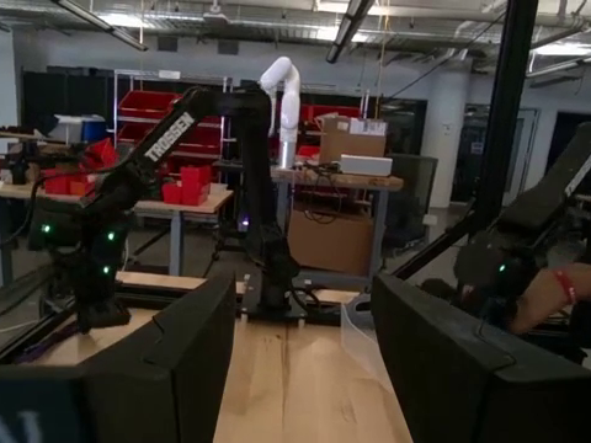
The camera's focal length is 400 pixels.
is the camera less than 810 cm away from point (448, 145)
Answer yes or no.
Yes
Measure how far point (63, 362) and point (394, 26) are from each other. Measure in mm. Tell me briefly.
Between point (63, 362) and point (394, 26), the distance is 5414 mm.
